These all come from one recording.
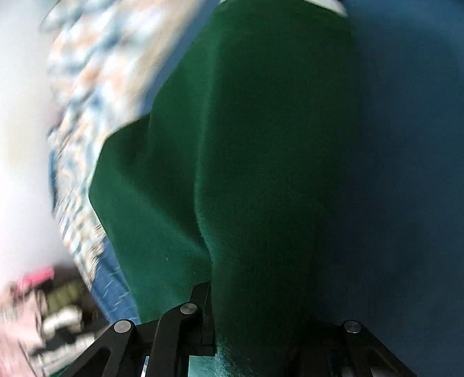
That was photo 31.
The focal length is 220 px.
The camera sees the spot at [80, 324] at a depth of 116 cm.
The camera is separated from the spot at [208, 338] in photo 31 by 6 cm.
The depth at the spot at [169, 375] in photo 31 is 4 cm.
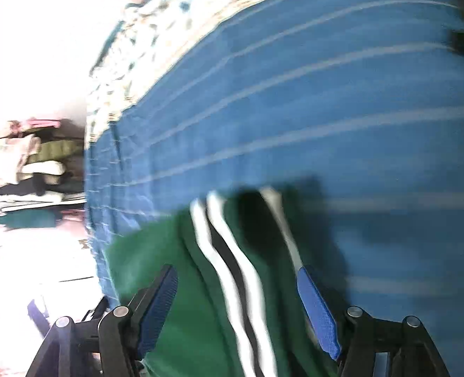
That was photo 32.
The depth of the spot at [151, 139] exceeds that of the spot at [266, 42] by 18 cm.
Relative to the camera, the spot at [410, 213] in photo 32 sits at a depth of 12 cm.
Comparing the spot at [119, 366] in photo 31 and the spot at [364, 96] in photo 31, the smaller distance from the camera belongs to the spot at [119, 366] in photo 31.
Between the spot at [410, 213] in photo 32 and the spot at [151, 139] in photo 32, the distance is 41 cm.
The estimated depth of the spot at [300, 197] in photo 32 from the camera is 19 cm.
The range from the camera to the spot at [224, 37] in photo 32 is 26 cm.
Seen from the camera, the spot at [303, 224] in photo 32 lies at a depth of 18 cm.
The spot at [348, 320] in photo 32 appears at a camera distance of 6 cm.
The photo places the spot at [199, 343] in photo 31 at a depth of 6 cm.
